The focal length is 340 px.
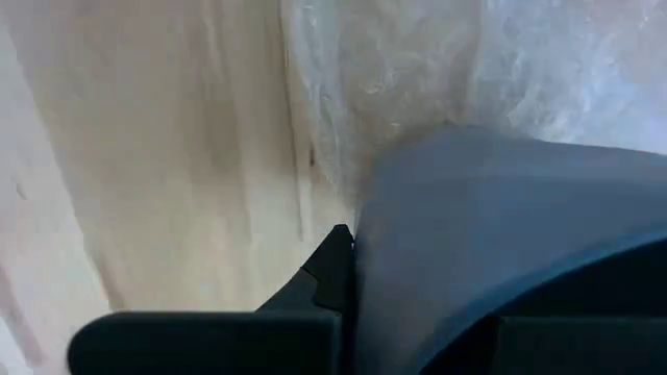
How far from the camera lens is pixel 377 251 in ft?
0.277

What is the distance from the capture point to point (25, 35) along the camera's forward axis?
0.098m

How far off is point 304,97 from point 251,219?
50mm

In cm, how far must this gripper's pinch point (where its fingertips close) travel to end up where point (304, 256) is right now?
3.7

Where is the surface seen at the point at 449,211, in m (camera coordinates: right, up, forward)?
(0.029, -0.006, 0.086)

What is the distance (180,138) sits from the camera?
0.114 metres

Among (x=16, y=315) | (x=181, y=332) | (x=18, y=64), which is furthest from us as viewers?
(x=16, y=315)

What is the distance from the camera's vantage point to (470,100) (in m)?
0.118

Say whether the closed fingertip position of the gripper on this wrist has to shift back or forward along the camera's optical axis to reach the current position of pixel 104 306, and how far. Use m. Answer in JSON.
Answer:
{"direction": "forward", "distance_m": 0.030}

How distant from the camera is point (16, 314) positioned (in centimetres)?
13.7

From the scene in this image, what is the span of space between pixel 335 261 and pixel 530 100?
0.095m

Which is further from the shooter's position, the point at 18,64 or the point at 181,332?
the point at 18,64

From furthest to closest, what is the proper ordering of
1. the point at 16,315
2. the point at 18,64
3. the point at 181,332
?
1. the point at 16,315
2. the point at 18,64
3. the point at 181,332

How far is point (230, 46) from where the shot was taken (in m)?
0.104

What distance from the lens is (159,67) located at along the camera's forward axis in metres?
0.104

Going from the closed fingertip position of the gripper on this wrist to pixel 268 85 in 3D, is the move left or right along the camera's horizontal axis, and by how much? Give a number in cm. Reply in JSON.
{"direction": "left", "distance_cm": 3.2}

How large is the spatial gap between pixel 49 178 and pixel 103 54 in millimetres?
49

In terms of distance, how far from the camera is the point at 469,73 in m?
0.115

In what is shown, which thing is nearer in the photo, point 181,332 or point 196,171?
point 181,332

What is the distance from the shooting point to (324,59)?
0.358ft

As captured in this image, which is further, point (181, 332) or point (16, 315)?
point (16, 315)

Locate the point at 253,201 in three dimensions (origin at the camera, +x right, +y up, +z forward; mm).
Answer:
(-30, -5, 125)

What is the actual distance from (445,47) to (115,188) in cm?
12.4

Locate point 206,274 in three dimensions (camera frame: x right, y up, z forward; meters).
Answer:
(-0.052, -0.035, 0.137)

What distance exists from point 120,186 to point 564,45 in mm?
161

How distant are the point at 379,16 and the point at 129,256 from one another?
126mm

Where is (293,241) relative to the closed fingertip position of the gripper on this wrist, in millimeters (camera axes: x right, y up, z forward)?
(-27, -2, 24)
